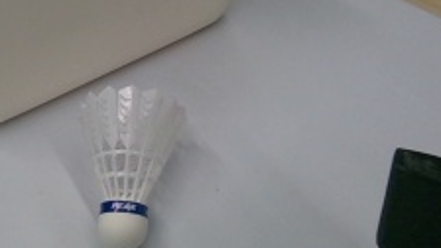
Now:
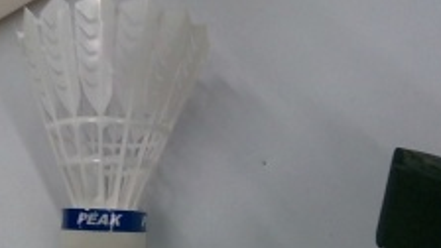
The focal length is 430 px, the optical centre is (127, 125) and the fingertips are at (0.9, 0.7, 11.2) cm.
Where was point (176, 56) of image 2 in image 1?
[169, 122]
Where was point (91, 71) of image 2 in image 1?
[124, 125]
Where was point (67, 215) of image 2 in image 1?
[104, 205]
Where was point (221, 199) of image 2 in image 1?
[192, 209]
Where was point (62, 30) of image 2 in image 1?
[110, 103]
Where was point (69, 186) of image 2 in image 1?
[106, 190]
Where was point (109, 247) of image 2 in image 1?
[128, 221]
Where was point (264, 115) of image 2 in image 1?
[219, 162]
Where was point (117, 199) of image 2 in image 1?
[134, 197]
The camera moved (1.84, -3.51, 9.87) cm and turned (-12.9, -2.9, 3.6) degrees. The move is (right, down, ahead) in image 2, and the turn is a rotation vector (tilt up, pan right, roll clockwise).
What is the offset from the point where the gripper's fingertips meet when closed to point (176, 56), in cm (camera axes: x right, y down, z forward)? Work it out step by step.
Match in image 1: (169, 122)
Lens distortion: small
With the camera's turn undone = (169, 122) rotated by (12.9, 2.9, -3.6) degrees = (189, 20)
Shift in y = 20 - 56 = -36 px
Pixels from centre = 20 - 125 = -105 px
Depth = (focal length * move down - pixels from centre * move ahead) / shift = (430 * (-3.51) - (-105) * 9.87) / (-36) = (-1509.3 - (-1036.35)) / (-36) = -472.95 / (-36) = 13.1 cm
Right of the camera = (x - centre x) * depth / focal length = (176 - 127) * 13.1 / 430 = 1.5 cm
Down from the camera = (y - centre y) * depth / focal length = (56 - 125) * 13.1 / 430 = -2.1 cm
Offset = (right, down, depth) - fingertips = (1.5, -2.1, 13.1) - (0.9, 0.7, 11.2) = (0.6, -2.8, 1.9) cm
Would the fingertips close on that exact spot? no
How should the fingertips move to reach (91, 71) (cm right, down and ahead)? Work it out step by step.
Match in image 1: (124, 125)
Lens distortion: small
With the camera's turn undone = (124, 125) rotated by (12.9, 2.9, -3.6) degrees = (143, 26)
Shift in x = 143 - 91 = 52 px
Pixels from centre = 143 - 127 = 16 px
Depth = (focal length * move right - pixels from centre * move ahead) / shift = (430 * 1.84 - 16 * 9.87) / 52 = (791.2 - 157.92) / 52 = 633.28 / 52 = 12.2 cm
Right of the camera = (x - centre x) * depth / focal length = (91 - 127) * 12.2 / 430 = -1.0 cm
Down from the camera = (y - centre y) * depth / focal length = (71 - 125) * 12.2 / 430 = -1.5 cm
Offset = (right, down, depth) - fingertips = (-1.0, -1.5, 12.2) - (0.9, 0.7, 11.2) = (-1.9, -2.2, 1.0) cm
Would the fingertips close on that exact spot? no
